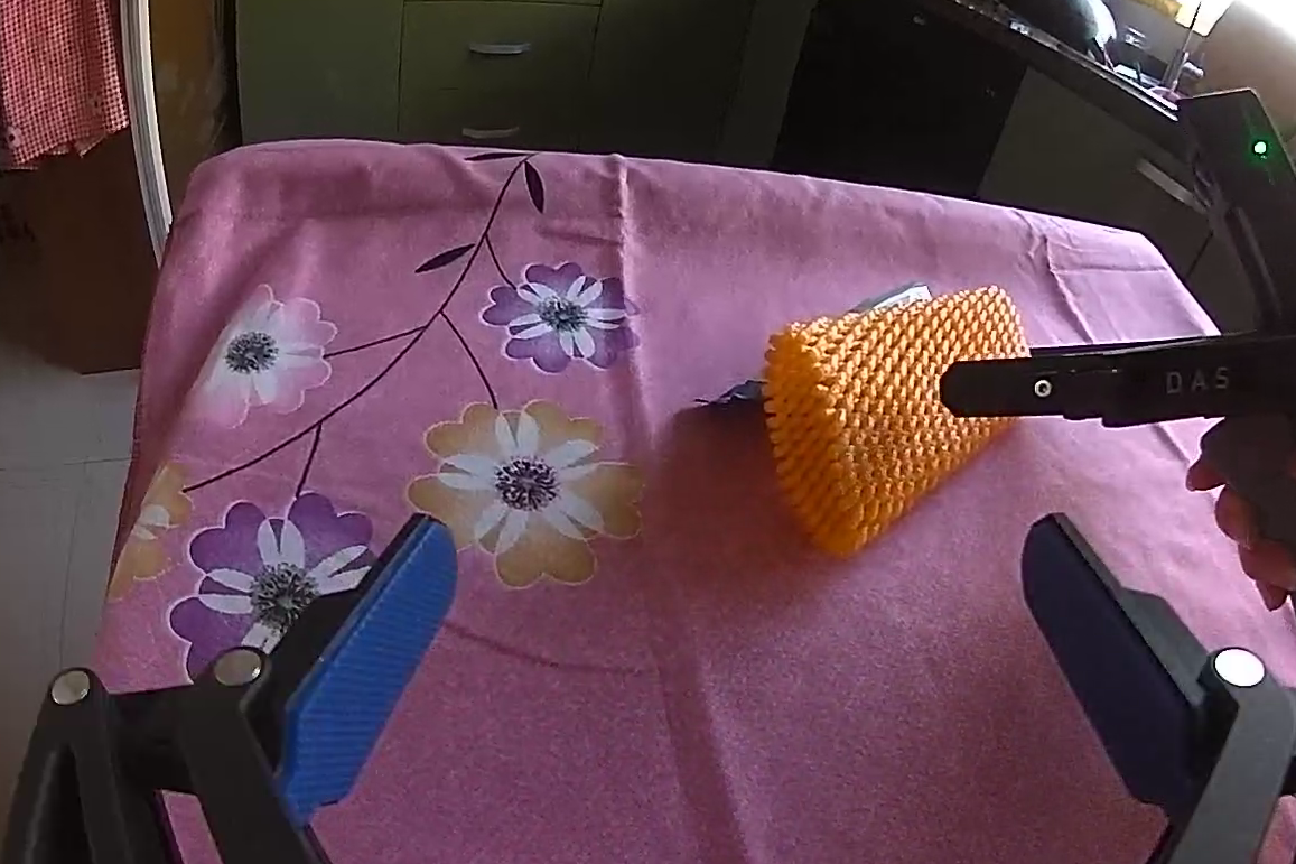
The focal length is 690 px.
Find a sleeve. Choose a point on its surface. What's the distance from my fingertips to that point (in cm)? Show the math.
Where the fingertips would meet: at (736, 512), depth ≈ 13.1 cm
Sleeve: at (880, 426), depth ≈ 20.9 cm
Ahead = object depth - fingertip depth = 20.9 - 13.1 = 7.8 cm
Right of the fingertips ≈ 4.5 cm
Down from the fingertips ≈ -0.6 cm
Total distance = √(ahead² + right² + down²) = √(7.8² + 4.5² + (-0.6)²) = 9.0 cm
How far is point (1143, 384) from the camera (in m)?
0.170
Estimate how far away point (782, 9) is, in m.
1.496
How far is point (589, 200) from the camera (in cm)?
31.3
